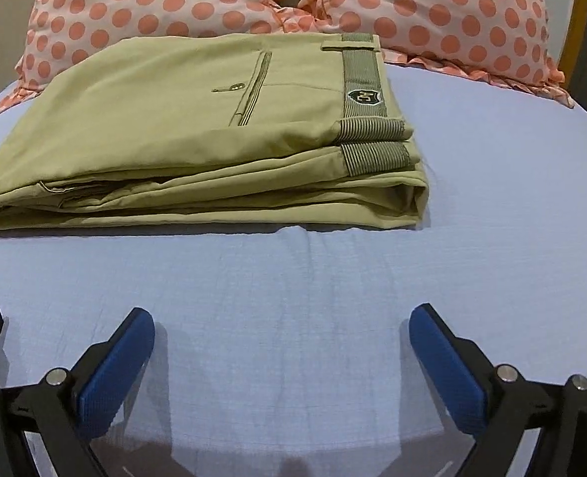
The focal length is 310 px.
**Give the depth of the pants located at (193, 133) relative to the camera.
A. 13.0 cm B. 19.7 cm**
A.

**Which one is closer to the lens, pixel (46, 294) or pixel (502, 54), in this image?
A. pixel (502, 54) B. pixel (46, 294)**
B.

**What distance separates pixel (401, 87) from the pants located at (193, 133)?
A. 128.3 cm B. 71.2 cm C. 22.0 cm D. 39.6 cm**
C.

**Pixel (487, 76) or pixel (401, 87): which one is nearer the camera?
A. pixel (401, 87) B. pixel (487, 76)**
A.

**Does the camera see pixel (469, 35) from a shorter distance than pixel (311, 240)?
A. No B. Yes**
A.

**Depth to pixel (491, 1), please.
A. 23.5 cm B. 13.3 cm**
A.

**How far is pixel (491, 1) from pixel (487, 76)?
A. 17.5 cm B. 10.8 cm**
B.

